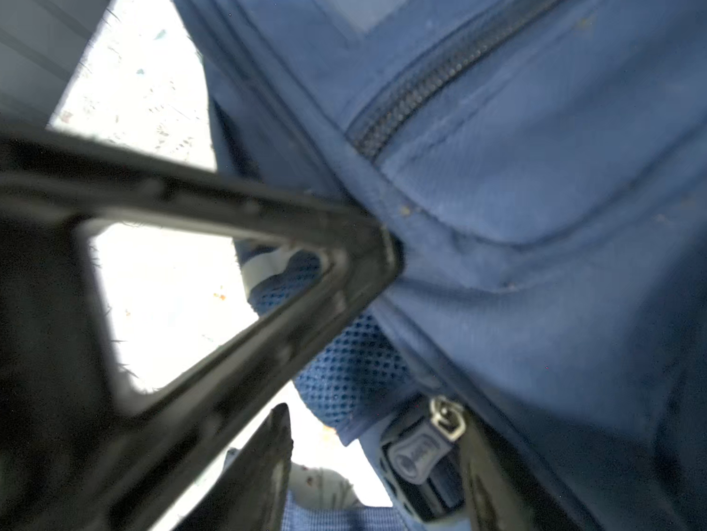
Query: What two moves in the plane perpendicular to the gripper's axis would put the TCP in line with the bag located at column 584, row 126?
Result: Right: 4.4 cm / up: 7.8 cm.
